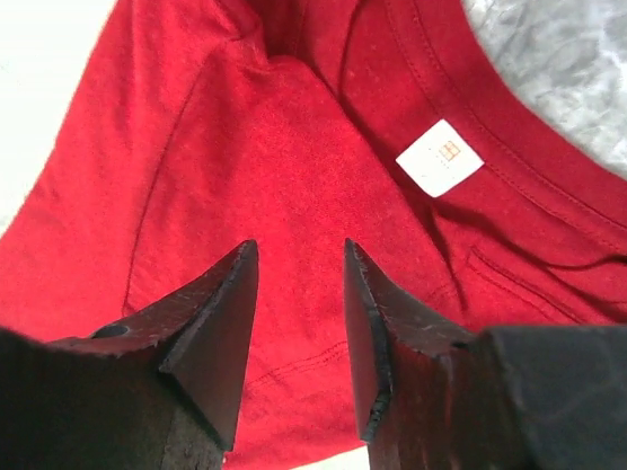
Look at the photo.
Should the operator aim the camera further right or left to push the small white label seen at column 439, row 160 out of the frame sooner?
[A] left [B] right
A
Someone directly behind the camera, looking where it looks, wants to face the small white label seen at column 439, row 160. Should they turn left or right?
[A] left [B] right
B
